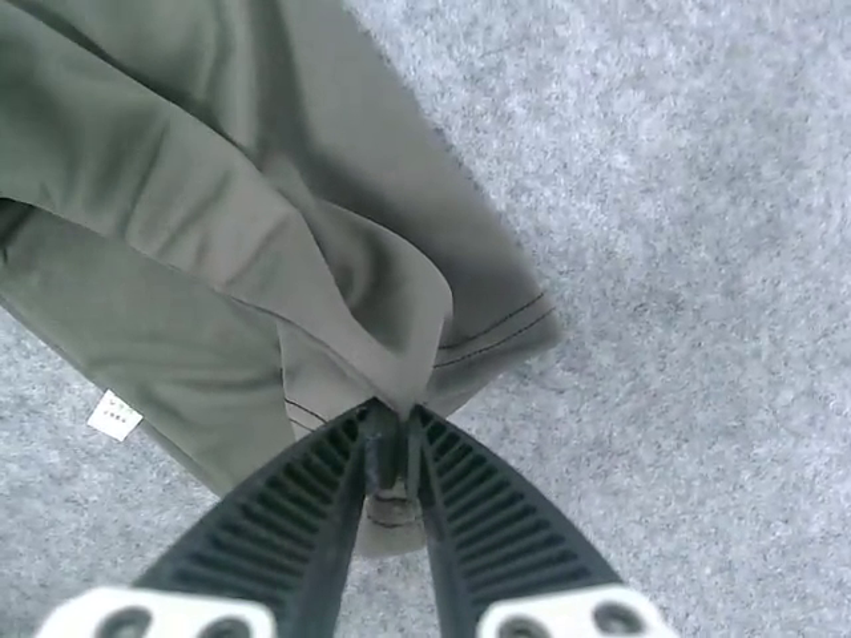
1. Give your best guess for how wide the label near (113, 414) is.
16mm.
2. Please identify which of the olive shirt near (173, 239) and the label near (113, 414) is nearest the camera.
The olive shirt.
